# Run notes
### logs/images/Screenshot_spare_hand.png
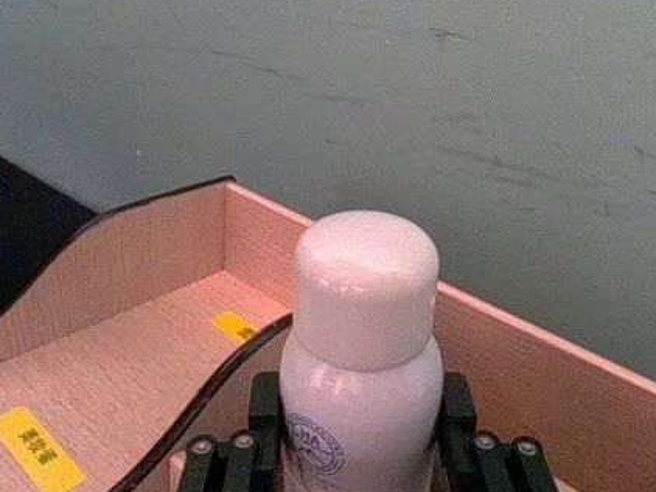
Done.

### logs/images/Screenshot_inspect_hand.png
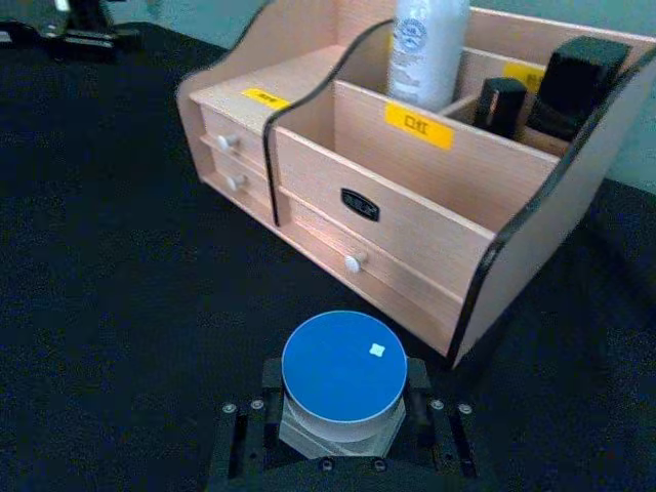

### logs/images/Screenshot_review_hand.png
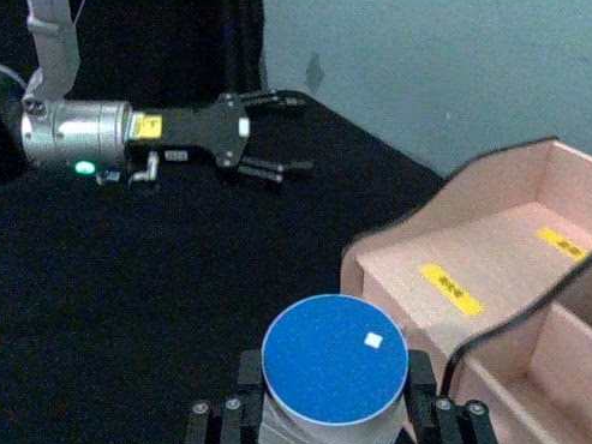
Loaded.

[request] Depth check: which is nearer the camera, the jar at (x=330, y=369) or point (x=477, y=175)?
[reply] The jar at (x=330, y=369).
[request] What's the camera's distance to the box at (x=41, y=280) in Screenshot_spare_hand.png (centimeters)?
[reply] About 27 cm.
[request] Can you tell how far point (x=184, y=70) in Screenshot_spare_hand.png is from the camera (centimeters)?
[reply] About 45 cm.
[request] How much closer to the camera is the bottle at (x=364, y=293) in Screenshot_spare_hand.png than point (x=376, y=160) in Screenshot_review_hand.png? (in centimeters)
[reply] 52 cm.
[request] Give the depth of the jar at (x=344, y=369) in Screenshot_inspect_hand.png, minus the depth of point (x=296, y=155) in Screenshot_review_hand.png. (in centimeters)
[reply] -52 cm.
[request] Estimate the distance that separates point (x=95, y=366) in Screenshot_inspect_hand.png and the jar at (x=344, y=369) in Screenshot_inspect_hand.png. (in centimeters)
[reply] About 18 cm.
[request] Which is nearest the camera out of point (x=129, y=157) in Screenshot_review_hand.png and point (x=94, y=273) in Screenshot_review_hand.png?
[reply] Point (x=129, y=157) in Screenshot_review_hand.png.
